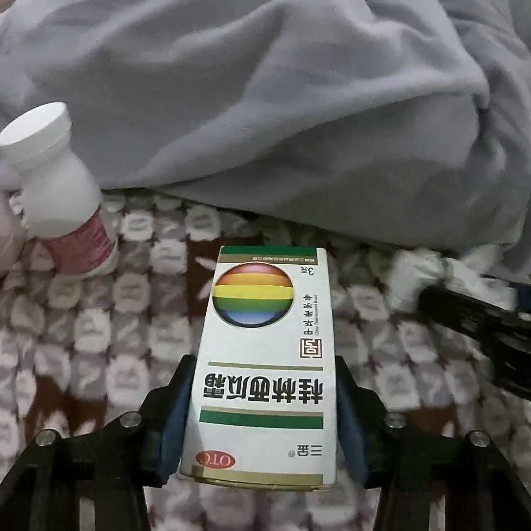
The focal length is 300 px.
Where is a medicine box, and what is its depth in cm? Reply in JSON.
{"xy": [263, 363], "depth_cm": 10.2}
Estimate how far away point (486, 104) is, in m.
0.103
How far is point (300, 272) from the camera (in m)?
0.128
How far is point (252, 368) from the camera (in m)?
0.101
